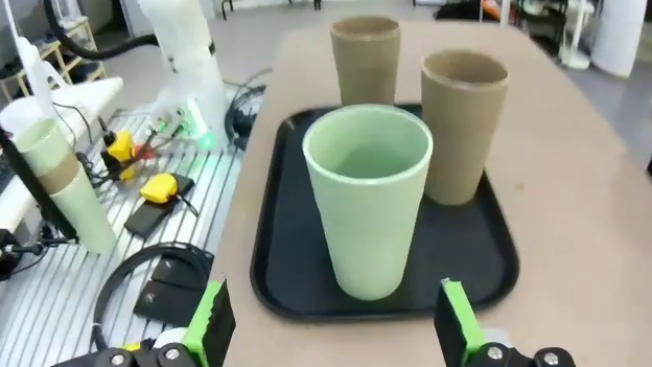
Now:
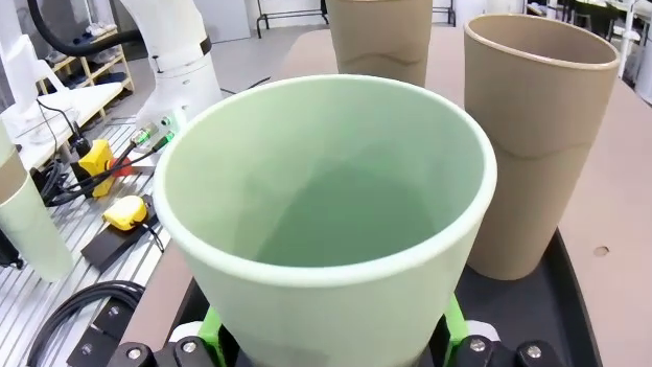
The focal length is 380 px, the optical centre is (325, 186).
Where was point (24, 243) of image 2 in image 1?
[80, 222]
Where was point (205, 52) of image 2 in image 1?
[212, 53]
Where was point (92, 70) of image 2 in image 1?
[66, 62]
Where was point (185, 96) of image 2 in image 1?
[197, 90]
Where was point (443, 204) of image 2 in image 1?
[412, 158]
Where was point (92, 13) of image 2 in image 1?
[62, 6]
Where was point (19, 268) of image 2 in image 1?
[75, 243]
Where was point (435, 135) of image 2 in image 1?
[408, 131]
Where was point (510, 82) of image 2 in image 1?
[444, 98]
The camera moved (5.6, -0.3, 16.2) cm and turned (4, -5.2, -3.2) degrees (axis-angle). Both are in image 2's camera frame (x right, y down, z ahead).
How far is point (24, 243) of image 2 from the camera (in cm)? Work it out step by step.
Match in image 1: (80, 222)
Lens distortion: too large to triangulate
Estimated depth ~ 39.5 cm
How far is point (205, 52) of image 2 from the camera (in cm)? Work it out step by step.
Match in image 1: (212, 53)
Lens distortion: too large to triangulate
Estimated depth ~ 60.7 cm
